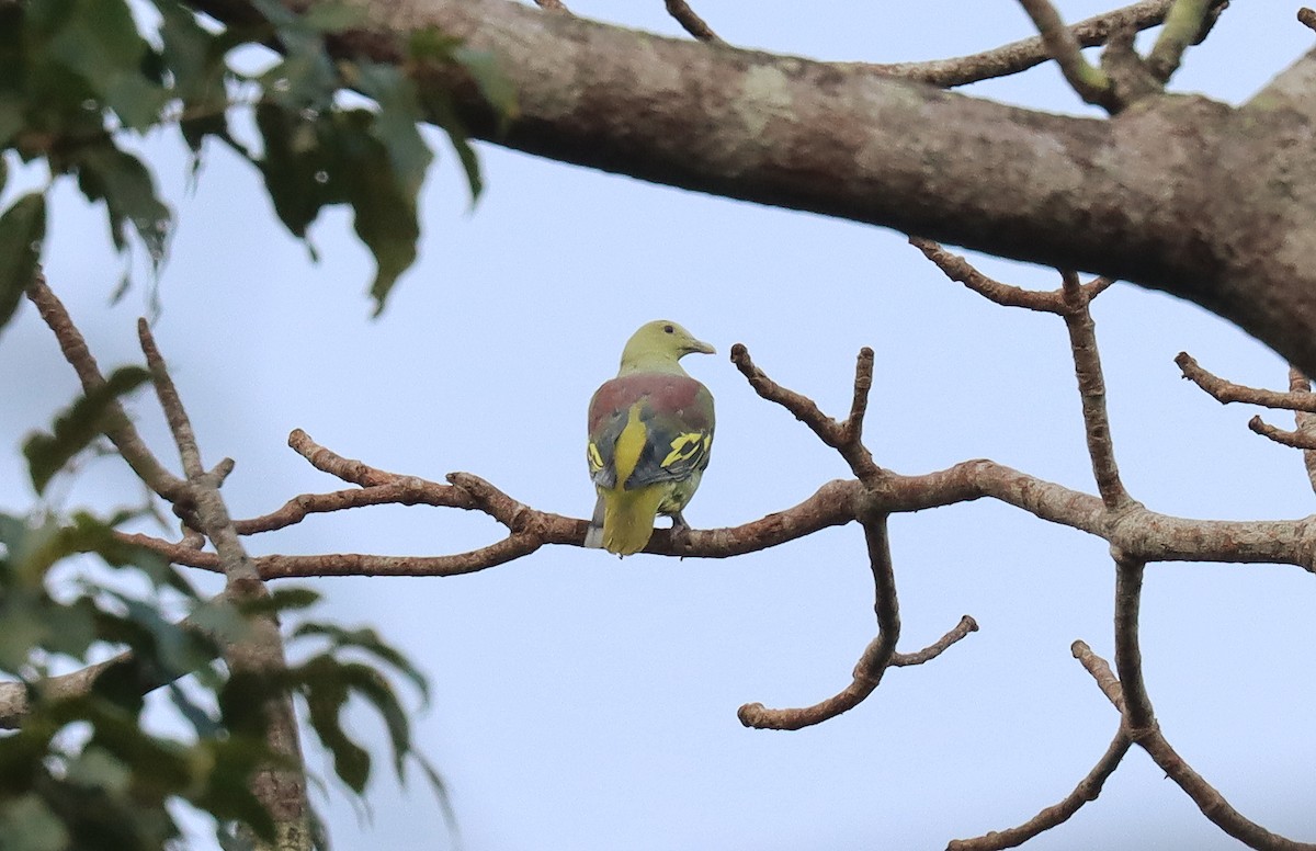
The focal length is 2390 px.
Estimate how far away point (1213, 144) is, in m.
1.46
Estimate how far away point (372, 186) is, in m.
1.34
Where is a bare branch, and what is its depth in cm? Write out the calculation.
Pixel: (1092, 393)
Endpoints: (1068, 271), (1113, 508)
Apparent size = √((1113 − 1068)² + (508 − 271)²) = 241 px
Physical size ≈ 20.3 cm
Distance from the camera = focal length × physical size ÷ apparent size = 2390 × 20.3 ÷ 241 = 201.3 cm
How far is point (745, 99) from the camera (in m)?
1.44
